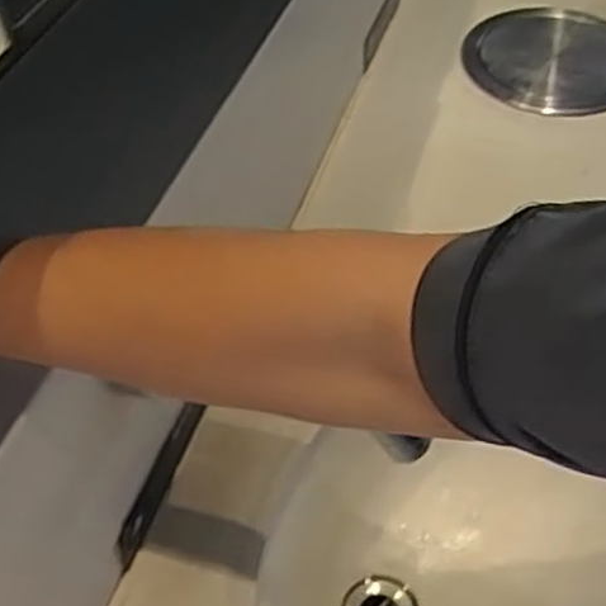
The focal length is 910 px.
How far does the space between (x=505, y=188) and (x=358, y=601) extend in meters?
0.397

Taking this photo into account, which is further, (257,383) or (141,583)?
(141,583)

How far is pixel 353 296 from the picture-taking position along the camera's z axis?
31.9cm

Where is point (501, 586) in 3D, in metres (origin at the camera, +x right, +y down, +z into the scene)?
(0.156, 0.222, 0.720)

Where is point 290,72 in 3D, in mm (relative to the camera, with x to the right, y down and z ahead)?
(-12, -230, 906)

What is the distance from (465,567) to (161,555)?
10.55 inches

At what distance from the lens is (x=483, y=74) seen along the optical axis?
36.05 inches

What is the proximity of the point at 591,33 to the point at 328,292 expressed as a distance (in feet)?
2.511

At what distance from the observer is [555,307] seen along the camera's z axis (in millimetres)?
280

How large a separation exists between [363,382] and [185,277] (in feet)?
0.249

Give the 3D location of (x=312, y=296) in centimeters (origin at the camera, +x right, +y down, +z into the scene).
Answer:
(0.3, -0.3, 32.6)

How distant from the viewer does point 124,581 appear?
0.582 m

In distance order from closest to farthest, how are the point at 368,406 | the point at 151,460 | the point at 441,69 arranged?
the point at 368,406 < the point at 151,460 < the point at 441,69

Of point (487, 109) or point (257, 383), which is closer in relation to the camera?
point (257, 383)

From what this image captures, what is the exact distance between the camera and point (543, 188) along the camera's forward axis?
0.860 m

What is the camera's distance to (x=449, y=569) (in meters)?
0.745

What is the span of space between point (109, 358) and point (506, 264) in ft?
0.525

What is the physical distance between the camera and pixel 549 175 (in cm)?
86.0

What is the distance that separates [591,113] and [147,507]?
0.581m

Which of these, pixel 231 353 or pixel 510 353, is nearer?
pixel 510 353

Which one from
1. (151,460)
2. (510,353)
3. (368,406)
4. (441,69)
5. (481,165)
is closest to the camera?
(510,353)

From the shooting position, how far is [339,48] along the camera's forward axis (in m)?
0.938

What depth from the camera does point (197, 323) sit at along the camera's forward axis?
13.41 inches
